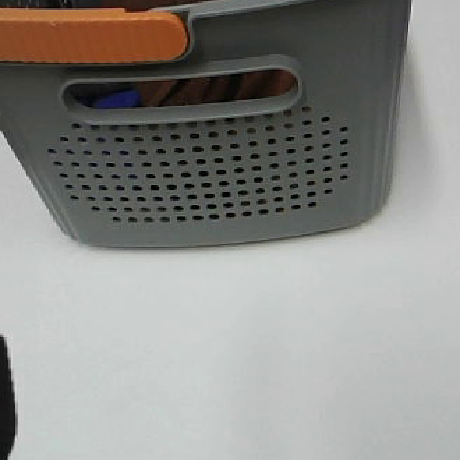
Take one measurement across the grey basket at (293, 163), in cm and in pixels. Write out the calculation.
Actual size ≈ 24.4 cm
Opposite edges: (39, 193), (406, 38)
Size in the image = sqrt((406 - 39)^2 + (193 - 38)^2) = 398 px
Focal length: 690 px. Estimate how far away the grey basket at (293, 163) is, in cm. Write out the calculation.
Distance = focal length * actual size / size in the image = 690 * 24.4 / 398 = 42.3 cm
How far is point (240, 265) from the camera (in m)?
0.467
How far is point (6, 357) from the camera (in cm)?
11.9
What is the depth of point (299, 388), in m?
0.406
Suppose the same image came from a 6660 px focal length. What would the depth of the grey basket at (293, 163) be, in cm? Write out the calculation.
Distance = focal length * actual size / size in the image = 6660 * 24.4 / 398 = 408.3 cm
